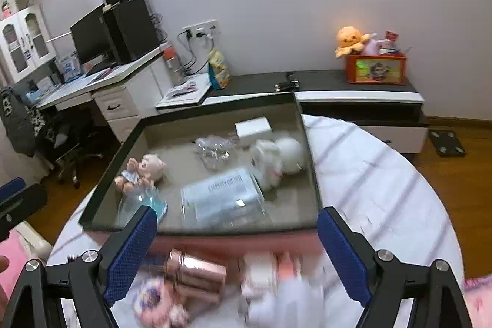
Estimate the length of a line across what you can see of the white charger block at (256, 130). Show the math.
Real span ≈ 5.0 cm
Edge pixels: (238, 135), (270, 127)
Apparent span = sqrt((270 - 238)^2 + (135 - 127)^2) = 33 px
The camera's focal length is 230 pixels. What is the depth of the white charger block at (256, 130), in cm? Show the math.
Distance from the camera = focal length * real span / apparent span = 230 * 5.0 / 33 = 34.8 cm
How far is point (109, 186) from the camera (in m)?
0.295
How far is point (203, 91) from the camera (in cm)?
127.0
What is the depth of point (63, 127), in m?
1.516
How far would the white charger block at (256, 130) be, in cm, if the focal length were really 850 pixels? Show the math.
Distance from the camera = focal length * real span / apparent span = 850 * 5.0 / 33 = 128.8 cm
